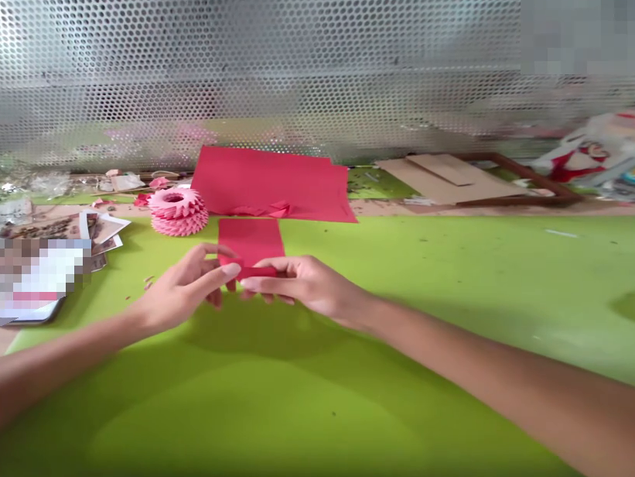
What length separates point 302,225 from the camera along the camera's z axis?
0.46 metres

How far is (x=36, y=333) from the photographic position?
195 millimetres

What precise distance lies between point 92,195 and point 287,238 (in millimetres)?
445

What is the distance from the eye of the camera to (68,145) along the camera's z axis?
23.36 inches

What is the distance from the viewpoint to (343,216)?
0.51m

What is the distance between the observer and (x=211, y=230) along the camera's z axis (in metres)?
0.40

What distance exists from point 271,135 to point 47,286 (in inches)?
33.21

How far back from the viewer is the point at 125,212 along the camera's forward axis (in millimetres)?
389

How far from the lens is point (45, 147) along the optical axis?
568 mm

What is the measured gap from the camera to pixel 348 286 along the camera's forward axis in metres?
0.27

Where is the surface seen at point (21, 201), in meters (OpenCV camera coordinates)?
(-0.599, -0.098, 0.327)

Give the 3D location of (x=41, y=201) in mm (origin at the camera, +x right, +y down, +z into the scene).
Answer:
(-569, -100, 351)

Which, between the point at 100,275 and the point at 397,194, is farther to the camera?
the point at 397,194

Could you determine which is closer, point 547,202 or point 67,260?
point 67,260

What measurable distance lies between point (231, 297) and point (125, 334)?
0.400 ft

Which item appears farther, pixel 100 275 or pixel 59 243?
pixel 59 243

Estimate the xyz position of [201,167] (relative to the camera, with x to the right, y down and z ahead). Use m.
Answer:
(-0.235, -0.201, 0.470)

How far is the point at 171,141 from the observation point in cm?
72.3

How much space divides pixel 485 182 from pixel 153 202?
67.0cm

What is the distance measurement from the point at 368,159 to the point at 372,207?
0.25m

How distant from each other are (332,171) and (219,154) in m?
0.26
